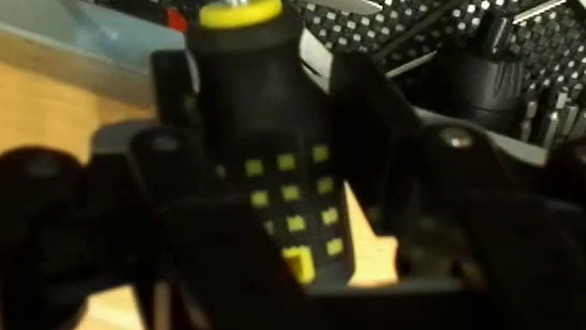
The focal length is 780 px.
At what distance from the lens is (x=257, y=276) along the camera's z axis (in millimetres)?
87

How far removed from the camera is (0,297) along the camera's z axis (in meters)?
0.10

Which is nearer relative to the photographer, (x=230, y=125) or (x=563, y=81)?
(x=230, y=125)

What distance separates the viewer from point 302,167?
15.2cm

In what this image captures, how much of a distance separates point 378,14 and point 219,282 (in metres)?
0.24

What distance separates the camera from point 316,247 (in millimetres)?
156

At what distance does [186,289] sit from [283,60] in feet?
0.24

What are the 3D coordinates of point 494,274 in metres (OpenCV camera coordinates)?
(0.021, 0.012, 0.092)

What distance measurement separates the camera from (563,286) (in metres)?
0.09

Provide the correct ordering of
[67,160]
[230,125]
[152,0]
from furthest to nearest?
[152,0] > [230,125] > [67,160]

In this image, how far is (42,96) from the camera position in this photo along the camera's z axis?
179mm

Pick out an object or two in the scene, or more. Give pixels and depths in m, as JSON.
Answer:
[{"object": "screwdriver", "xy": [243, 13], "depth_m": 0.149}]

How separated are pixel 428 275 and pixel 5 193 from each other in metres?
0.06

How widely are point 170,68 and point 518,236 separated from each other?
80 millimetres

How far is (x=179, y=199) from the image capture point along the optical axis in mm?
104

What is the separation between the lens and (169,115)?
14.1cm

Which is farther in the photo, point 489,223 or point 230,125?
point 230,125

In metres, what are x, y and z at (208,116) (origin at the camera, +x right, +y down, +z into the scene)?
(-0.016, -0.009, 0.150)
